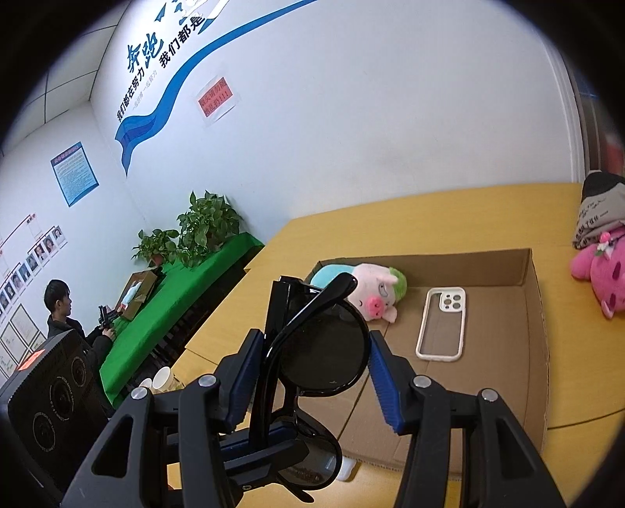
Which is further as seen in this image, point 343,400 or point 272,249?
point 272,249

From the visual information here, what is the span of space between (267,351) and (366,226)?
728 mm

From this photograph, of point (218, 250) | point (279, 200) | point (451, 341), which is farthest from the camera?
point (218, 250)

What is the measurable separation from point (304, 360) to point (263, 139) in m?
1.071

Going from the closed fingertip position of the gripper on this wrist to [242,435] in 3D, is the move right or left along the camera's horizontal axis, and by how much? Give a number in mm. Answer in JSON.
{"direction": "left", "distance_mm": 40}

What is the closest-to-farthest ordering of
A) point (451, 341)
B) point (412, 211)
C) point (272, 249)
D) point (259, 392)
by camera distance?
point (259, 392) → point (451, 341) → point (412, 211) → point (272, 249)

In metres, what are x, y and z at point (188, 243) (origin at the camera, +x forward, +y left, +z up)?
(1.224, 0.713, 0.150)

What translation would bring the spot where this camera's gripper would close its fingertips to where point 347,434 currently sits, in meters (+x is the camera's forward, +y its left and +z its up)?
(0.152, -0.046, -0.198)

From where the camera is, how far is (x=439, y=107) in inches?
22.79

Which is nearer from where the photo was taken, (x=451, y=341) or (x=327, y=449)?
(x=327, y=449)

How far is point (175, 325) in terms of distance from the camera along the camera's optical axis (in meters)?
1.037

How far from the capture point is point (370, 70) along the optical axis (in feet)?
1.930

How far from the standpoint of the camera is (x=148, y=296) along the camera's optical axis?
123.1cm

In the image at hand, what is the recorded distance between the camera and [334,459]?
0.103 meters

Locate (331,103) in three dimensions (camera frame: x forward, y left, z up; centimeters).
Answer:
(73.1, -6.1, 61.5)

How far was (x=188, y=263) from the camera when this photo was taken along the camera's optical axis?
1.298 m

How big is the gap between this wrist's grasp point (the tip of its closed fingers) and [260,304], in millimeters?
563

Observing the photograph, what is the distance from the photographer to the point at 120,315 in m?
1.093

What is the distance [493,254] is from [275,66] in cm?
97.5

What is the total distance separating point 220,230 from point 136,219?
144.5 centimetres

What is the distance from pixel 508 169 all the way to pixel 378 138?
498 millimetres

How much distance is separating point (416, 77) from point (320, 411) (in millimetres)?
936

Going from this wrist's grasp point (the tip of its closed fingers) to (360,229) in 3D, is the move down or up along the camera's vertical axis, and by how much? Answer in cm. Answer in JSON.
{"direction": "up", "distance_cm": 17.0}

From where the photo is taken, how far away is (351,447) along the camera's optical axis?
0.864 feet

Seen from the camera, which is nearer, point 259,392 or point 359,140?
point 259,392

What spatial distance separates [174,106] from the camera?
3.188ft

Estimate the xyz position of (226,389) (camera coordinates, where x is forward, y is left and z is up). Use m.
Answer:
(0.071, 0.030, -0.041)
